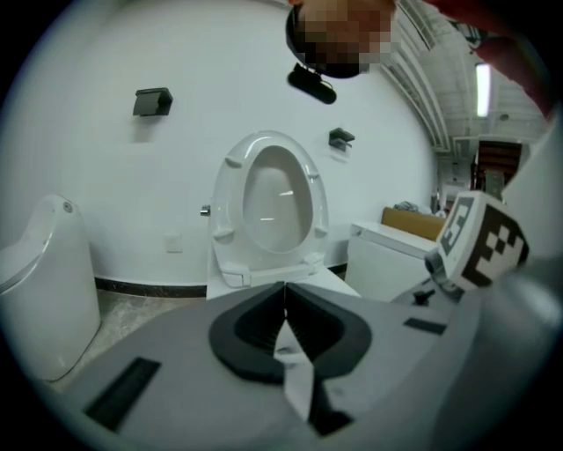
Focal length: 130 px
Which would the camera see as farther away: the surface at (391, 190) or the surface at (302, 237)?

That would be the surface at (391, 190).

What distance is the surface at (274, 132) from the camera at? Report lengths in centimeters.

Estimated at 35.8 cm.

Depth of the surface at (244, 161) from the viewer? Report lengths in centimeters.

Roughly 31.3 cm from the viewpoint.

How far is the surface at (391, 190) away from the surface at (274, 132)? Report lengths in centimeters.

Around 147.3 cm.

